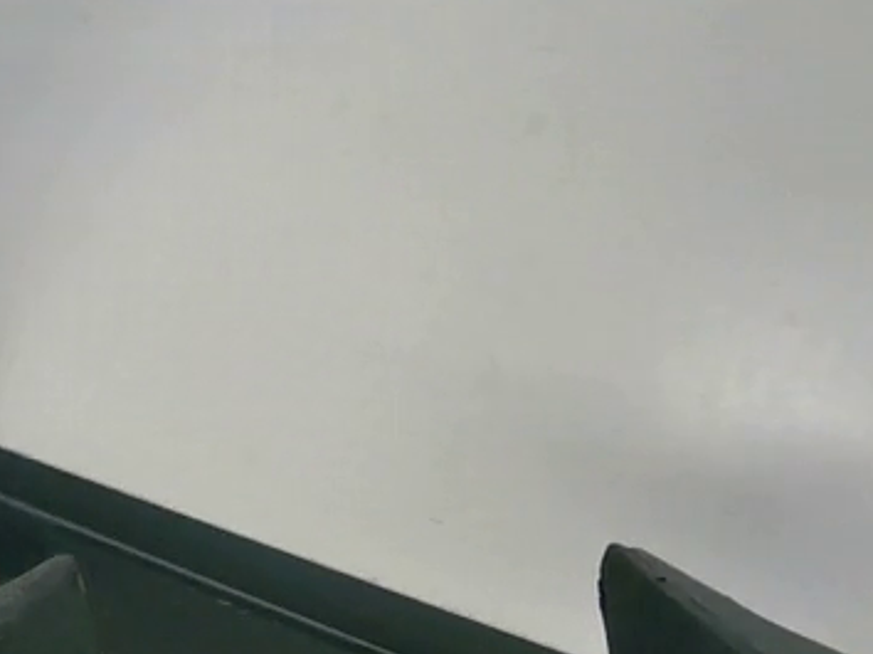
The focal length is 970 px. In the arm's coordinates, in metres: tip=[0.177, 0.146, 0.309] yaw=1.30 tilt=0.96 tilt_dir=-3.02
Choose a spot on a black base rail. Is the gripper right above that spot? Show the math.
Black base rail: pixel (302, 637)
Where the gripper would land: (692, 479)
Gap right in the image: about -0.198 m
Gap up in the image: about -0.088 m
Image right, in the arm's axes = (cos(yaw), sin(yaw)) = (cos(1.30), sin(1.30)) = (0.267, 0.964)
Image up, in the arm's axes = (-sin(yaw), cos(yaw)) = (-0.964, 0.267)
Move = gap right * image right + gap up * image up = -0.198 * (0.267, 0.964) + (-0.088) * (-0.964, 0.267) = (0.032, -0.214) m
New position = tip + move = (0.177, 0.146) + (0.032, -0.214) = (0.209, -0.068) m
Length of the move = sqrt(0.032^2 + (-0.214)^2) = 0.216 m
Lined up (within 0.02 m)? 0.216 >= 0.02, so no
